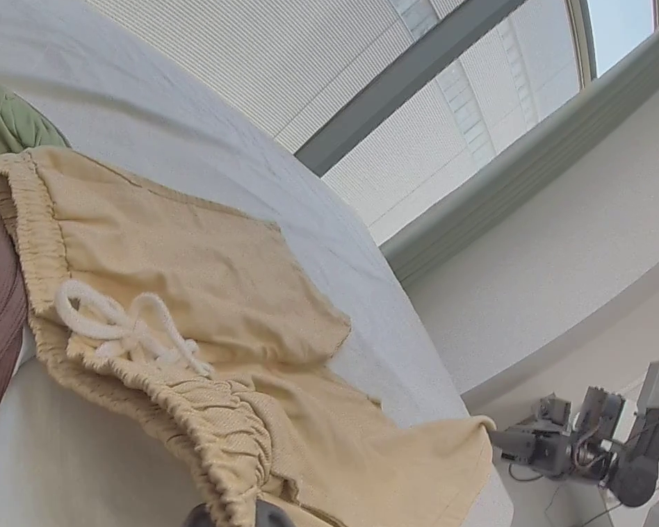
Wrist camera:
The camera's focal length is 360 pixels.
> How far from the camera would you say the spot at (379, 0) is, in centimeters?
130.9 centimeters
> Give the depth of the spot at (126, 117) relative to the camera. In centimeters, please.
45.1 centimeters
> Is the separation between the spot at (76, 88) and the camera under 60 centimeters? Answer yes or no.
yes
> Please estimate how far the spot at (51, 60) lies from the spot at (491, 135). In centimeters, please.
206.9 centimeters
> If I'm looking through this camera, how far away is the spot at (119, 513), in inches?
5.7 inches
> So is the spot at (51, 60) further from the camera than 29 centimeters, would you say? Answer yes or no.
yes
